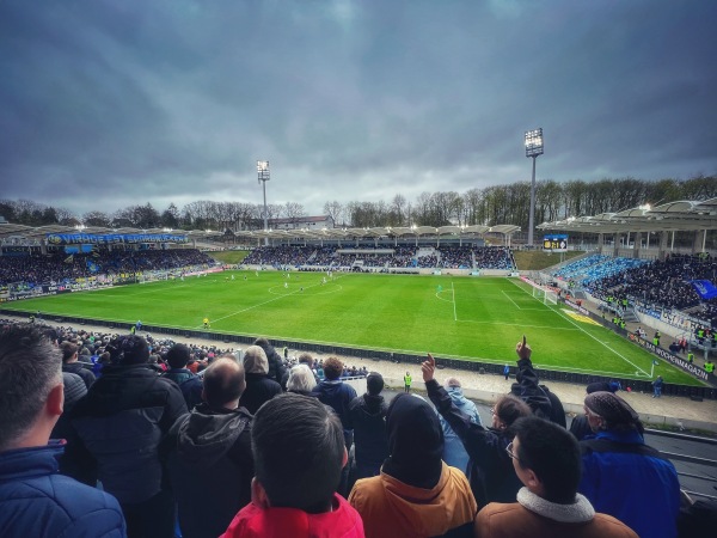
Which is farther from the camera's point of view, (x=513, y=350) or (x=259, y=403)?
(x=513, y=350)

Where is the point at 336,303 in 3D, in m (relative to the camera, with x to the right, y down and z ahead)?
(-2.28, 3.51, 32.62)

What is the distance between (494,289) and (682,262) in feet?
56.1

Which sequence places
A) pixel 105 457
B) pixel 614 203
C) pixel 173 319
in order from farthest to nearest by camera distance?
pixel 614 203 → pixel 173 319 → pixel 105 457

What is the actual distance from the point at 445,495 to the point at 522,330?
24621 millimetres

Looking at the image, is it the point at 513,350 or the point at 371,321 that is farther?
the point at 371,321

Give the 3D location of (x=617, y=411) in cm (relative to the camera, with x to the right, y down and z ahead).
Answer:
(237, 131, 291)

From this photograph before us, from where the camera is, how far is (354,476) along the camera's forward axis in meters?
3.80

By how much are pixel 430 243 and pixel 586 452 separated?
225ft

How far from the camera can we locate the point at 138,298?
35656mm

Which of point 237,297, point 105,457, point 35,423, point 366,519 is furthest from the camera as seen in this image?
point 237,297

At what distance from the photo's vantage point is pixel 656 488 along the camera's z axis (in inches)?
104

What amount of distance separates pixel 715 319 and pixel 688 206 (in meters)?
7.06

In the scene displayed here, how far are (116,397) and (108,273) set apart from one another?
62.3m

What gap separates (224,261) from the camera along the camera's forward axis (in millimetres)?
72938

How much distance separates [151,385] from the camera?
10.6ft

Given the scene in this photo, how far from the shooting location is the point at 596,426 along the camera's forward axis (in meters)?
3.16

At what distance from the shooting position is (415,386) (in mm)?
15977

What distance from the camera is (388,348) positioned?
20.2 metres

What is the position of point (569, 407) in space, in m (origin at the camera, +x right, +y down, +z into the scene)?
(8.78, 5.74, 13.19)

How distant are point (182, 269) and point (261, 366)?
59.0 meters

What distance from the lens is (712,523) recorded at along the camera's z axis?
7.93 feet
